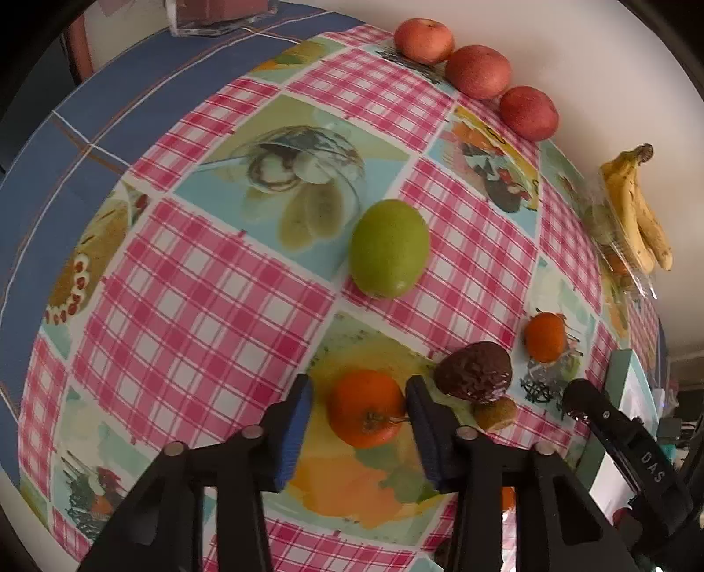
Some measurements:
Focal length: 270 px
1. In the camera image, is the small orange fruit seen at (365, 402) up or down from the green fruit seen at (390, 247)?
down
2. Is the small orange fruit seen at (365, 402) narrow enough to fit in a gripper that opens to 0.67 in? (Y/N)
N
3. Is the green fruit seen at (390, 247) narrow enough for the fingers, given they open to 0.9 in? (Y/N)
N
